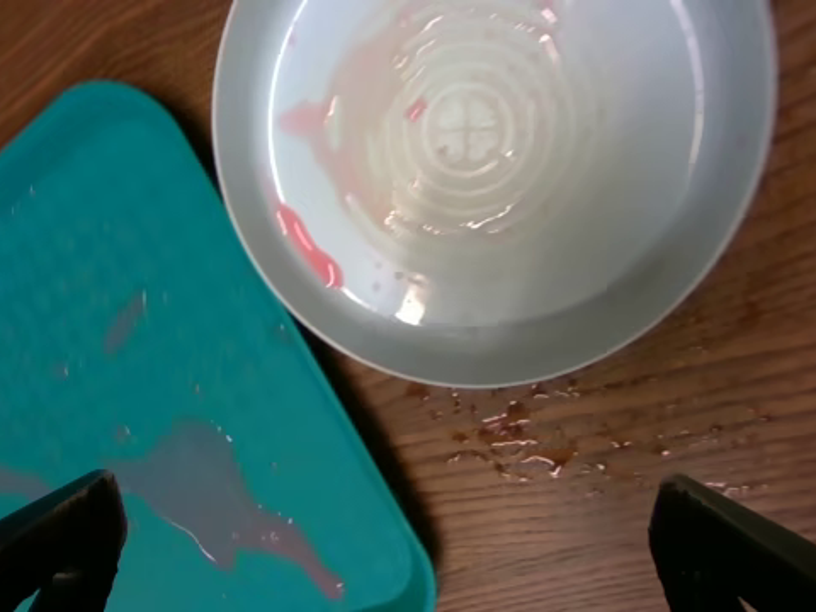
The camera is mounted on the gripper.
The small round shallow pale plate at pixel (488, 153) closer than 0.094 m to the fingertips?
no
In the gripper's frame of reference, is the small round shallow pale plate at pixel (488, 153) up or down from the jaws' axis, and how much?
0.037 m up
